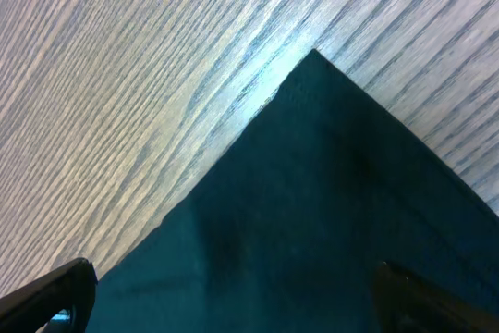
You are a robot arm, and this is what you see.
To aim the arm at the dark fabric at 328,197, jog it 0.044 m to the right and 0.001 m up.
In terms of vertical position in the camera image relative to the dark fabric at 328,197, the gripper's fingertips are further down.
